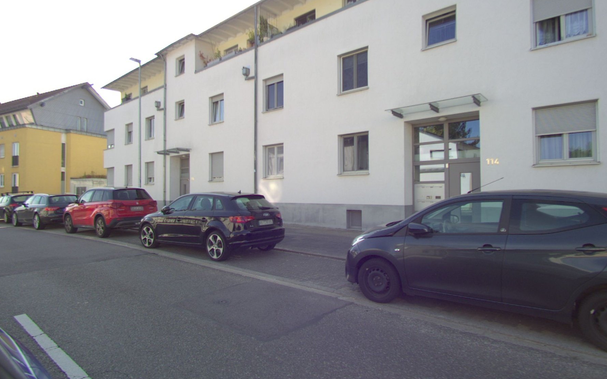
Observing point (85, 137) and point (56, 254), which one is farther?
point (85, 137)

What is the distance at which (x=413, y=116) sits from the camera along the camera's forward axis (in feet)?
33.2

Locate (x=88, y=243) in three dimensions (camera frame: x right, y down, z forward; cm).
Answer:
(-598, 146, 921)

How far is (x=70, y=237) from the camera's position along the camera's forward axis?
10601 mm

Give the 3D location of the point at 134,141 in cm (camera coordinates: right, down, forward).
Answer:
(-1107, -306, 2174)

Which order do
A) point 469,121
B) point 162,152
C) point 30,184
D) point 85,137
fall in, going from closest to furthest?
1. point 469,121
2. point 162,152
3. point 30,184
4. point 85,137

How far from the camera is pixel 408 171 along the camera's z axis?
10429 millimetres

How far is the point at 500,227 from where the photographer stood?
12.2 ft

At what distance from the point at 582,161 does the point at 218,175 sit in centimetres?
1336

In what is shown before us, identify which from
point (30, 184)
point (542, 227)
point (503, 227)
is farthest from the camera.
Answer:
point (30, 184)

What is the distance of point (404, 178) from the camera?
1027 cm

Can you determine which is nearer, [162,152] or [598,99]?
[598,99]

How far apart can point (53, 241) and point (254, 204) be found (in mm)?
6620

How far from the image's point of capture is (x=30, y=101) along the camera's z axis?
34.6 metres

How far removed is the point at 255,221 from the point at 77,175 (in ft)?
112

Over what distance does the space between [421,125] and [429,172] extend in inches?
75.8

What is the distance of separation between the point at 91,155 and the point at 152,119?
18832 millimetres

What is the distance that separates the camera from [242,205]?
7.02m

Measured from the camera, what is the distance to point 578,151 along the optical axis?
26.5 ft

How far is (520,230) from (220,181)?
13.9 m

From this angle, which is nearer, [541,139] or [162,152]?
[541,139]

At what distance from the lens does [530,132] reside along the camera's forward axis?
27.3 ft

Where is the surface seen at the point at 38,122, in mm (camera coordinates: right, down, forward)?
(-24822, -6123, 30765)
